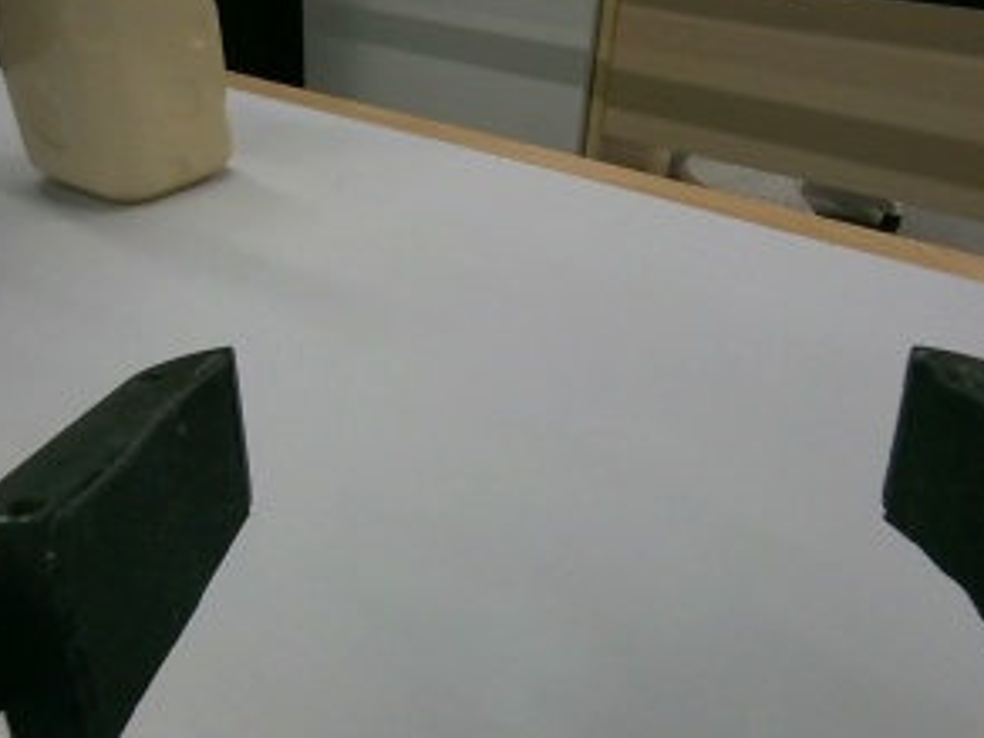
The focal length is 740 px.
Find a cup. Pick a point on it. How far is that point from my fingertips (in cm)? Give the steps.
Where the fingertips would meet: at (562, 375), depth ~ 11.2 cm
Cup: at (112, 65), depth ~ 32.3 cm
Forward = object depth - fingertip depth = 32.3 - 11.2 = 21.1 cm
Right of the fingertips ~ -18.2 cm
Down from the fingertips ~ -12.5 cm
Total distance = sqrt(forward**2 + right**2 + down**2) = sqrt(21.1**2 + (-18.2)**2 + (-12.5)**2) = 30.5 cm
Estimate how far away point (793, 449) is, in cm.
23.7
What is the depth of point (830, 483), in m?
0.223
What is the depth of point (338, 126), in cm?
49.4
